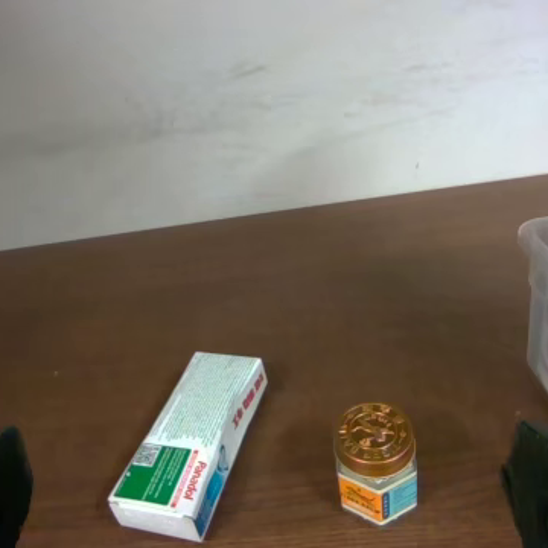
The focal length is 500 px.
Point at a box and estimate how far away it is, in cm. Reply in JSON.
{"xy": [165, 497], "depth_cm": 25.1}
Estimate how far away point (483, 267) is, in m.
0.442
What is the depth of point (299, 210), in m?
0.616
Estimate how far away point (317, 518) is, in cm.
26.0
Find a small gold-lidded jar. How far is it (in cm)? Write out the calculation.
Pixel: (373, 433)
Endpoints: (337, 466), (415, 462)
Apparent span = √((415 − 337)² + (466 − 462)²) = 78 px
Real span ≈ 3.7 cm
Distance from the camera = focal length × real span / apparent span = 500 × 3.7 / 78 = 23.7 cm
